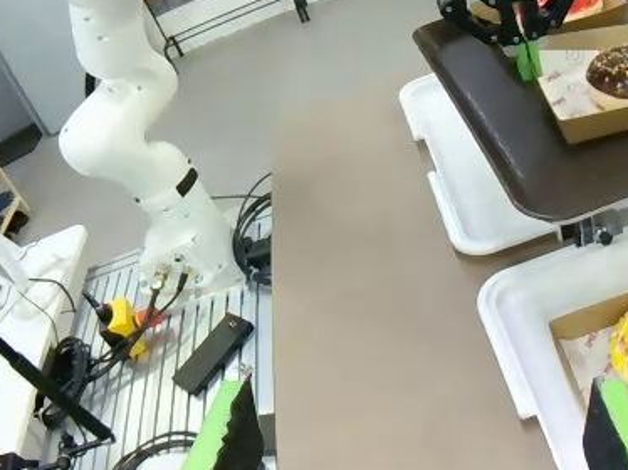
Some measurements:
is the camera less than 50 cm away from the point at 469,140
1. Yes
2. No
2.

the depth at the point at 54,36?
1. 410.4 cm
2. 110.4 cm
3. 57.3 cm
4. 212.9 cm
1.

Tell me the distance from the camera to the point at 338,339.
1. 41.1 cm
2. 69.8 cm
3. 24.2 cm
2.

I'd like the distance from the camera to the point at 365,121.
1. 496.6 cm
2. 103.2 cm
3. 174.3 cm
4. 294.2 cm
2.

Give me the range from the camera to the point at 93,120.
1. 89.2 cm
2. 303.8 cm
3. 164.6 cm
1.

What's the range from the camera to the point at 205,141?
1. 312.3 cm
2. 570.3 cm
1.

How far is the point at 71,259 from me, looking through this camera?
1. 339.3 cm
2. 123.2 cm
3. 204.4 cm
2.

